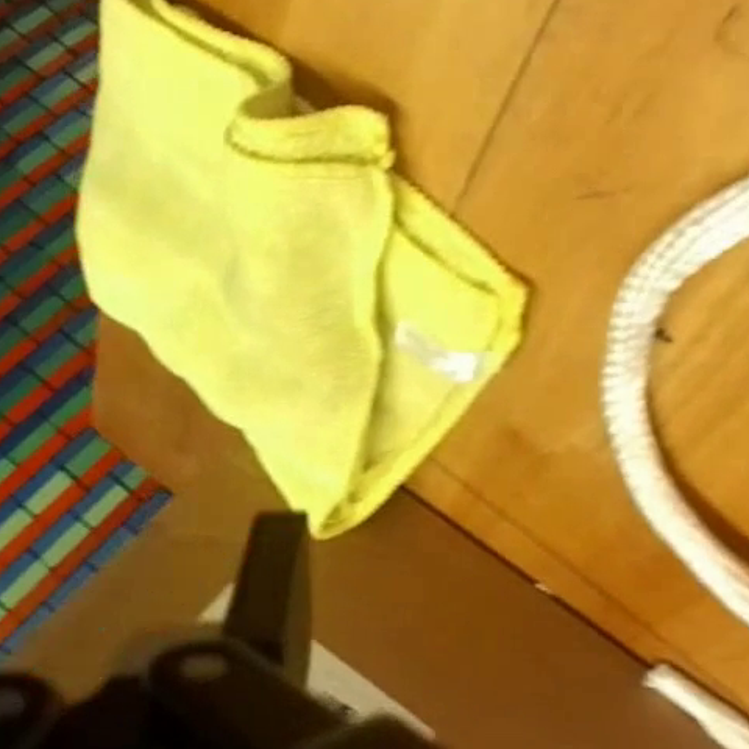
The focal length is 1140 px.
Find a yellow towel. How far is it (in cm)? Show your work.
Location: (305, 286)
Edges: (100, 63), (447, 428)
Apparent size = sqrt((447 - 100)^2 + (428 - 63)^2) = 504 px
Physical size: about 18.3 cm
Distance = focal length * physical size / apparent size = 1140 * 18.3 / 504 = 41.4 cm
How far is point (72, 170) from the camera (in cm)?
103.4
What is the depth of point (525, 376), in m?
0.409
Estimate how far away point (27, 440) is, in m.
0.907
